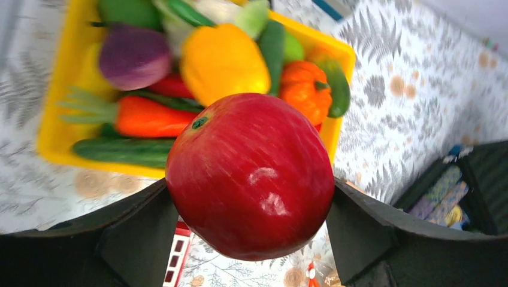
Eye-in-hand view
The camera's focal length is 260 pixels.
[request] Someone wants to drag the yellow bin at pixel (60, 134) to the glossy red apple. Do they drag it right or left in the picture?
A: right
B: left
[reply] A
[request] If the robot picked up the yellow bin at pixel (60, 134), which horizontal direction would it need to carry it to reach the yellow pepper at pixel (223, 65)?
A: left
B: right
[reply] B
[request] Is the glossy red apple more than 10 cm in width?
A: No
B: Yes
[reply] A
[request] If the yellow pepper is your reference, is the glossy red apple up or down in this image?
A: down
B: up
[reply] A
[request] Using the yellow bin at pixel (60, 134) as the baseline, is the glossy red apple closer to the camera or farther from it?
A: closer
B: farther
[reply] A
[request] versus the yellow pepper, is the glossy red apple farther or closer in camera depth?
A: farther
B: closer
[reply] B
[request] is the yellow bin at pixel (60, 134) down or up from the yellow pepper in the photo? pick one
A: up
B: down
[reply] B
